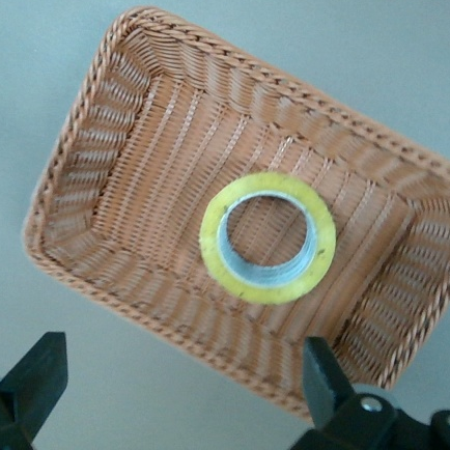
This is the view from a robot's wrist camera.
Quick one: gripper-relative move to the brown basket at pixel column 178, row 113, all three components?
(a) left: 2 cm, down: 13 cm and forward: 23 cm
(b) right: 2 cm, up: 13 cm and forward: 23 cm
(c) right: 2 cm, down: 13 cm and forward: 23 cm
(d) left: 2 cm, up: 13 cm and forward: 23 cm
(d) left: 2 cm, up: 13 cm and forward: 23 cm
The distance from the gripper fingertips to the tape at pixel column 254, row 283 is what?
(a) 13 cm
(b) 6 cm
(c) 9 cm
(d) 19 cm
(d) 19 cm
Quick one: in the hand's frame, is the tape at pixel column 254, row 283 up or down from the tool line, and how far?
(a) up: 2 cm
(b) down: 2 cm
(b) down: 2 cm
